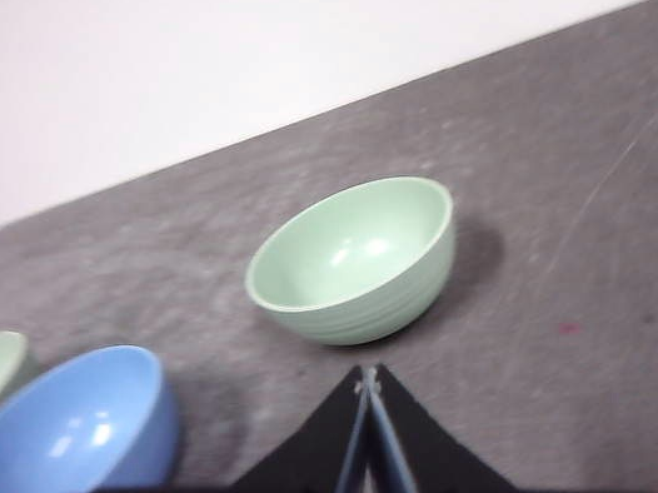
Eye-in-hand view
**Question:** how far is the blue bowl at (63, 442) away from the gripper tips
**Answer:** Around 12.2 in to the blue bowl at (63, 442).

